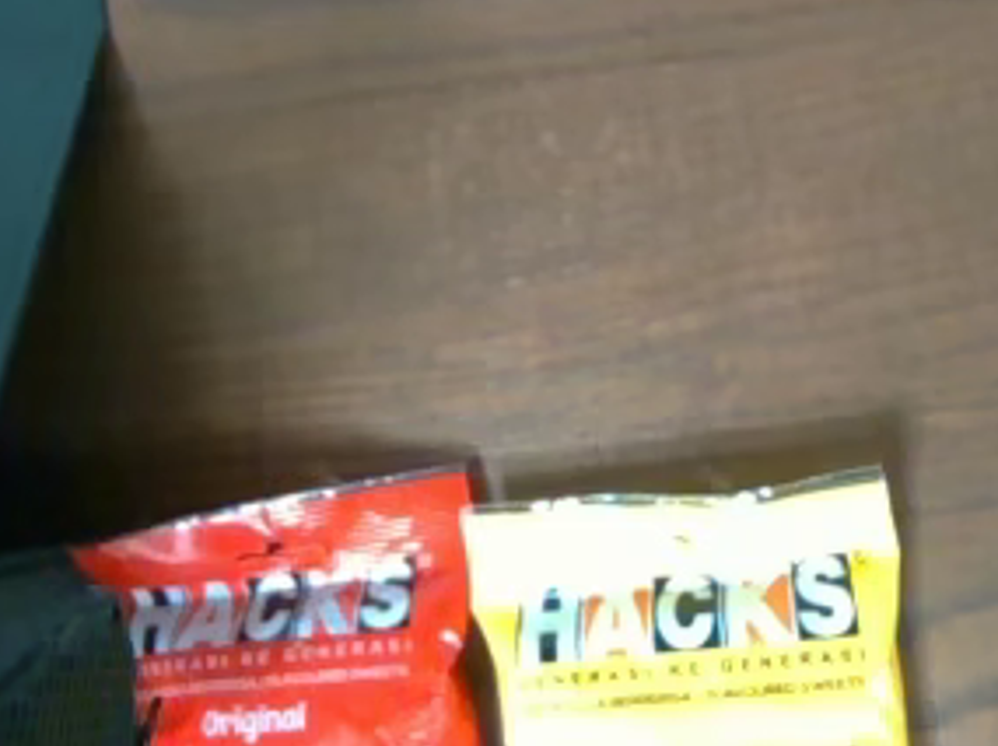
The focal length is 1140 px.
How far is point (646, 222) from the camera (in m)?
0.32
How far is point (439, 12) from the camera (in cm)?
34.6
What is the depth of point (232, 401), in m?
0.35
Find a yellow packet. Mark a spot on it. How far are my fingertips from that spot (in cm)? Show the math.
Where the fingertips would meet: pixel (586, 675), depth ≈ 9.5 cm
Yellow packet: pixel (688, 614), depth ≈ 29.1 cm
Ahead = object depth − fingertip depth = 29.1 − 9.5 = 19.6 cm
Right of the fingertips ≈ 2.6 cm
Down from the fingertips ≈ 5.7 cm
Distance = √(ahead² + right² + down²) = √(19.6² + 2.6² + 5.7²) = 20.6 cm
